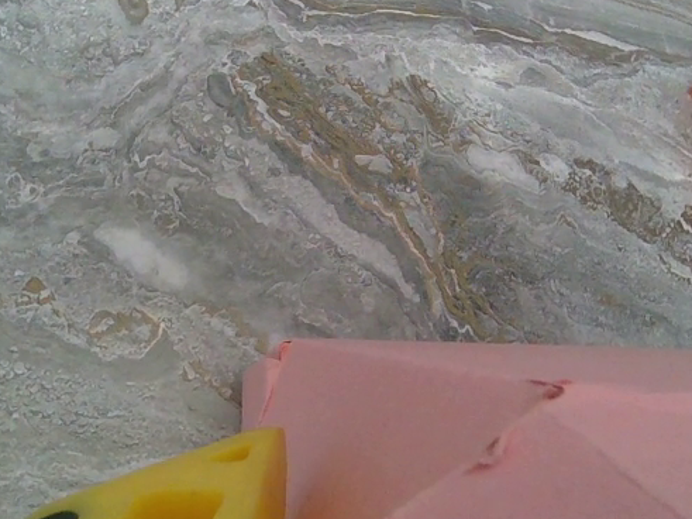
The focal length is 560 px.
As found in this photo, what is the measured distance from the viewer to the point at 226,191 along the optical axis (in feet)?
0.65

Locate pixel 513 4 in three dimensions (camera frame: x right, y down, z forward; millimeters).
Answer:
(86, -130, 282)

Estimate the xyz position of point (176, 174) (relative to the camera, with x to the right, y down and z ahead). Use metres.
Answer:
(-0.060, -0.030, 0.194)

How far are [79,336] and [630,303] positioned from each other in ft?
0.75

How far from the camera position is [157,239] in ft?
0.61

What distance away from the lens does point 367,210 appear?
21.8cm

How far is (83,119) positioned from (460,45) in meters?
0.17

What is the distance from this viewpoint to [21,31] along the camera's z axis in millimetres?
187

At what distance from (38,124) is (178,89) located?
0.05m

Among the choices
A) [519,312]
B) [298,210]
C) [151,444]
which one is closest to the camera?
[151,444]

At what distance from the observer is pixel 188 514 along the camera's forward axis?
0.235ft

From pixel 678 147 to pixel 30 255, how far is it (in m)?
0.31

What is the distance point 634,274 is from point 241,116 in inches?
7.60

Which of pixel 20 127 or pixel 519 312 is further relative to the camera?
pixel 519 312

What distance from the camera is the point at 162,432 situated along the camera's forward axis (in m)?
0.17

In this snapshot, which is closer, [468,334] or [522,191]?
[468,334]

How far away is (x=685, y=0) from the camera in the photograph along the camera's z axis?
34.0 centimetres

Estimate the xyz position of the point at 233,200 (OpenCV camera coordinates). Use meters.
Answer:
(-0.041, -0.021, 0.199)

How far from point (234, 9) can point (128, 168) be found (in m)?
0.08

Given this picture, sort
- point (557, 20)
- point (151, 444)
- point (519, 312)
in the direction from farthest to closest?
1. point (557, 20)
2. point (519, 312)
3. point (151, 444)

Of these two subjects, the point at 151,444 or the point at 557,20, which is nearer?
the point at 151,444

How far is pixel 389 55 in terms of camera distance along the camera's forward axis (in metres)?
0.24

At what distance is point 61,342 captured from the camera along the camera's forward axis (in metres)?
0.17
